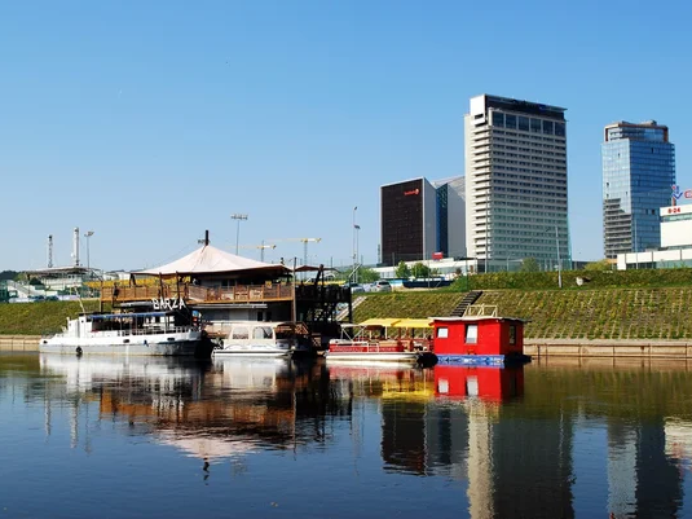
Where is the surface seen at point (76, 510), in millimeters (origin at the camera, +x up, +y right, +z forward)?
(-5441, -5833, 18111)

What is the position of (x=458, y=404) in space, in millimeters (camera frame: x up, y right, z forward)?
(-6029, 4681, 34792)

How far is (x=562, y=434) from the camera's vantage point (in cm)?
2708

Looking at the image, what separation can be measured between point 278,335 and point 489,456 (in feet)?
151

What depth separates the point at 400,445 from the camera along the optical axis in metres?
25.3

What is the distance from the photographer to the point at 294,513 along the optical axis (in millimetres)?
17763

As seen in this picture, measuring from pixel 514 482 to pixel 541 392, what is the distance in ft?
65.4

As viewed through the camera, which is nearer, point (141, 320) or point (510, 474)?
point (510, 474)

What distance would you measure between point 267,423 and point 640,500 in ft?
47.5

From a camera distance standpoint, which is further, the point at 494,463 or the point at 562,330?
the point at 562,330

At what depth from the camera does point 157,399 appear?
128 ft

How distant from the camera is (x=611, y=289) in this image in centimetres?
7881

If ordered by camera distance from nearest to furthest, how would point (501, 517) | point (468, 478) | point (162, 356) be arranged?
point (501, 517), point (468, 478), point (162, 356)

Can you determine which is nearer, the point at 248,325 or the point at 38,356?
the point at 248,325

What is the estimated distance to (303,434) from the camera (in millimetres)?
27621

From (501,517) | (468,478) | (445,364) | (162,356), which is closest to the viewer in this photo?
(501,517)

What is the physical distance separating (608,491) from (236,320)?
5940 cm

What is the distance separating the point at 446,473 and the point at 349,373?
30.9 meters

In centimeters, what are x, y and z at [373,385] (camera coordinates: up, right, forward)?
(-662, 143, 4413)

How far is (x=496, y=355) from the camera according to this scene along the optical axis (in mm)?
54585

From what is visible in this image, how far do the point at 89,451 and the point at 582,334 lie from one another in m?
51.7

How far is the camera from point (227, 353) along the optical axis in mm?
66853

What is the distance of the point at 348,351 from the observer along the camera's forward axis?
196 ft
